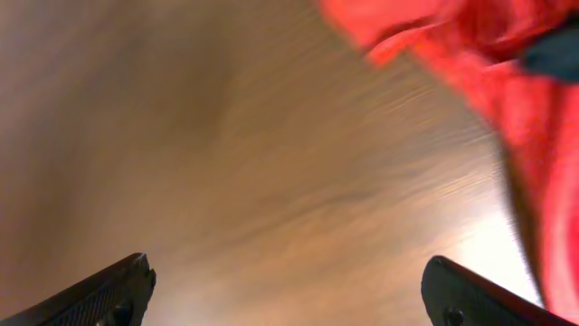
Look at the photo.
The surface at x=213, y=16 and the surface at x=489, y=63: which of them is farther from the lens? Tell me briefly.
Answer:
Probably the surface at x=213, y=16.
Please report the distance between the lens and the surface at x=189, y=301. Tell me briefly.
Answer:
34.4 cm from the camera.
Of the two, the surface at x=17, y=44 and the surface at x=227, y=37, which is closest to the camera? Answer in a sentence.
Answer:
The surface at x=227, y=37 is closer.
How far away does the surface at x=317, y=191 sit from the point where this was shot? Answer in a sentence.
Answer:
I'd say 29.8 cm.
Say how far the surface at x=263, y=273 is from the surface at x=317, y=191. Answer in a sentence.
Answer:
The distance is about 11.0 cm.
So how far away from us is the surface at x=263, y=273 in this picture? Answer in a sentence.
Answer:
It's 31.9 cm away.
